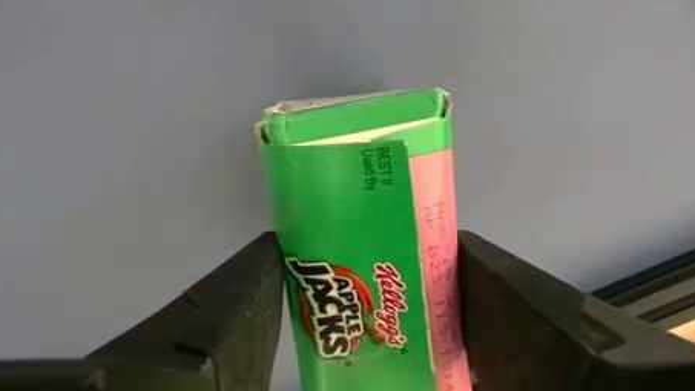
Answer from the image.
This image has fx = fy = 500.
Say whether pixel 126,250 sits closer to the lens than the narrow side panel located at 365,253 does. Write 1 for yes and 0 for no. 0
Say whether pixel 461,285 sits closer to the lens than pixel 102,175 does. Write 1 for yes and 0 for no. 1
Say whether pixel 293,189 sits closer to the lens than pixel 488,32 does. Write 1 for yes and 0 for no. 1
